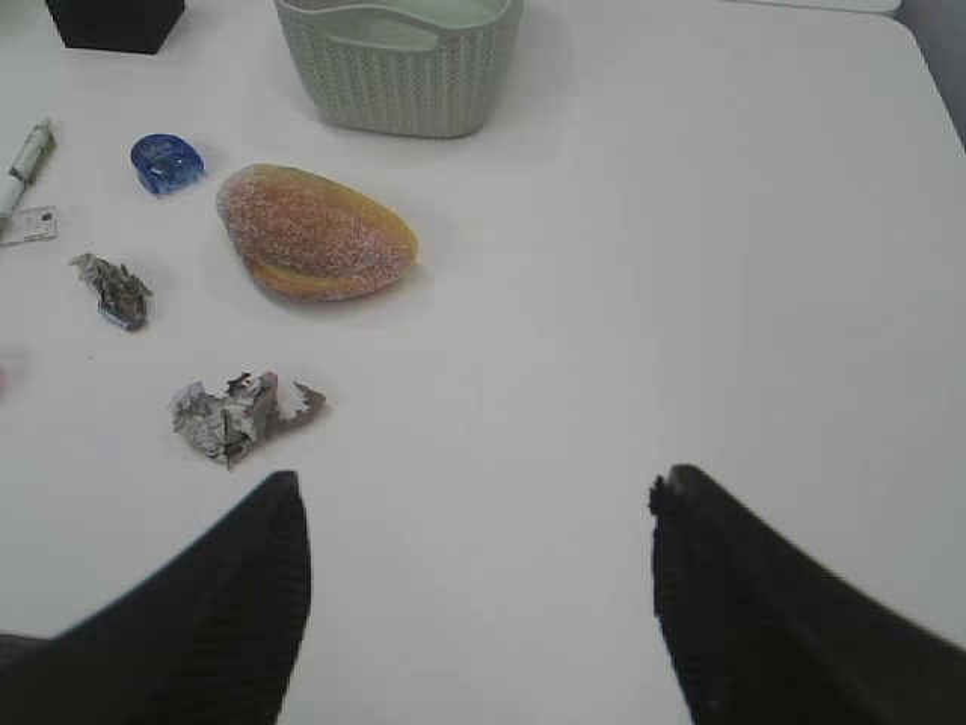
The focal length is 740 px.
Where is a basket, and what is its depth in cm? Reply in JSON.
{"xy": [402, 62], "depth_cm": 44.9}
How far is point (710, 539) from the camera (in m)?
0.095
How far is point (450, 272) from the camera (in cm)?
44.3
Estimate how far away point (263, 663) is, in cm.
9.6
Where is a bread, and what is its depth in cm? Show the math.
Location: (317, 230)
Edges: (218, 207), (408, 271)
Span in pixels = √((408 − 218)² + (271 − 207)²) = 200 px
True span ≈ 10.7 cm
Distance = focal length × true span ÷ span in pixels = 740 × 10.7 ÷ 200 = 39.6 cm
